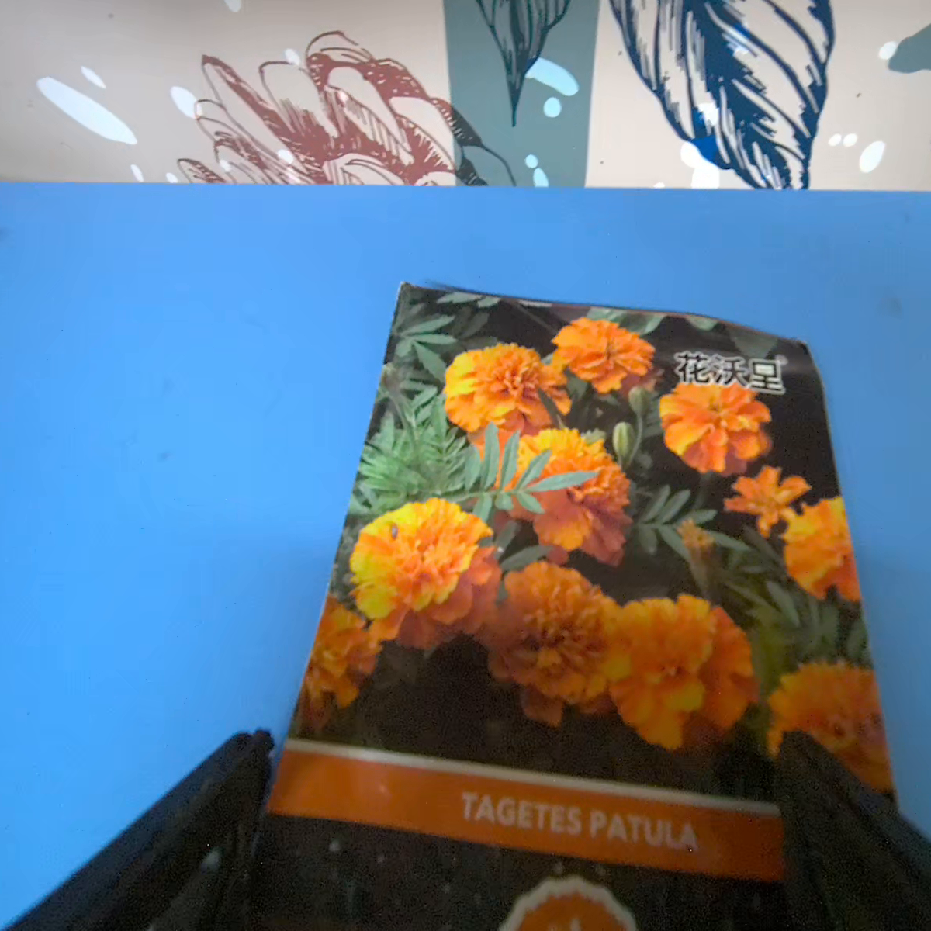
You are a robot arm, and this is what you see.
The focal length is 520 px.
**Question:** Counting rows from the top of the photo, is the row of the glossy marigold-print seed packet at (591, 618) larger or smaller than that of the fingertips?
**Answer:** smaller

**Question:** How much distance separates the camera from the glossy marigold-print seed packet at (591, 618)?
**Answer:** approx. 0.10 m

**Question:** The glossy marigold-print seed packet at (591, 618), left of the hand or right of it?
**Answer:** right

